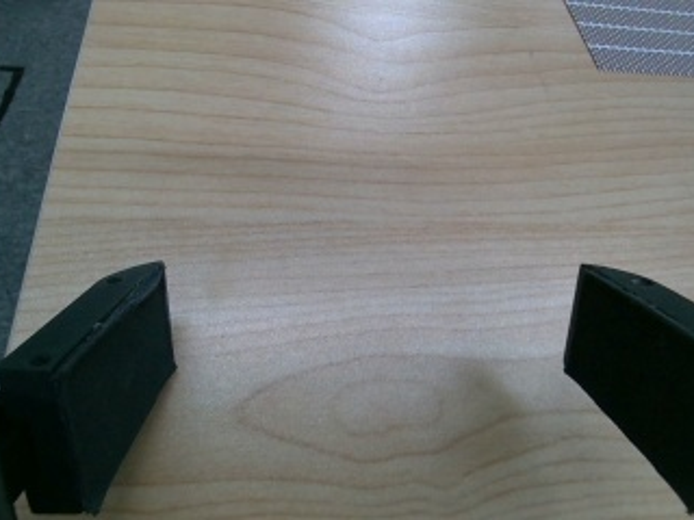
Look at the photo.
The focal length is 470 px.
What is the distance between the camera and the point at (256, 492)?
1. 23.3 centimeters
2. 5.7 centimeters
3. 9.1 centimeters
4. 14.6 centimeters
3
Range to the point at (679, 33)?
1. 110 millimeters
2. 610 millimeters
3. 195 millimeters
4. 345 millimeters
3
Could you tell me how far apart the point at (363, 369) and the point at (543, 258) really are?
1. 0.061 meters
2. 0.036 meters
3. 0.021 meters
1
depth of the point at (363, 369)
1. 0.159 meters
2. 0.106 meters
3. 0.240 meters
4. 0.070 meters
2
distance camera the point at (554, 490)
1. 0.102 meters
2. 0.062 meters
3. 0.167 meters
1
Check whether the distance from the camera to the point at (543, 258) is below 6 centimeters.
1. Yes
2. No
2
